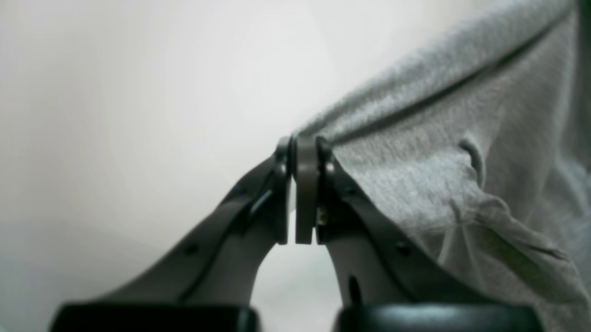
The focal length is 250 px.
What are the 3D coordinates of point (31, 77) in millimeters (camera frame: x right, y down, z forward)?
(-481, -164, 438)

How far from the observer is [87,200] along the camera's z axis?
496 millimetres

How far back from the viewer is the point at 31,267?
0.495m

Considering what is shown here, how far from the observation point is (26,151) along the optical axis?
17.89 inches

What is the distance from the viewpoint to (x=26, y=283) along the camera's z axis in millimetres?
500

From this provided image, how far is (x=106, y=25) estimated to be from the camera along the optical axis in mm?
449

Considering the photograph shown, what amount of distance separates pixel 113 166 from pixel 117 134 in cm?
6.6

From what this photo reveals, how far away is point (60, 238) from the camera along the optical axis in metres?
0.498

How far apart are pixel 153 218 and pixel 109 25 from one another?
0.378m

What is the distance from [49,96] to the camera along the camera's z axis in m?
0.450

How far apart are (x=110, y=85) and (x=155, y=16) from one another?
157 mm

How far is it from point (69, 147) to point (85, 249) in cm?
21.5

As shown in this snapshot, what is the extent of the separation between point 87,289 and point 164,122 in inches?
16.09

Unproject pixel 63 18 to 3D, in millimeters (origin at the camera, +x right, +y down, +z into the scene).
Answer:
(-419, -266, 434)

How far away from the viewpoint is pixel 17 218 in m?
0.468

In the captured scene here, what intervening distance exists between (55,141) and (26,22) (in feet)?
0.684

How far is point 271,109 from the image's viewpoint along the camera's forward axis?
1.800 feet

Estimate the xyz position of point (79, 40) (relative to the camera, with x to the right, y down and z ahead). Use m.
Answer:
(-0.401, -0.232, 0.448)
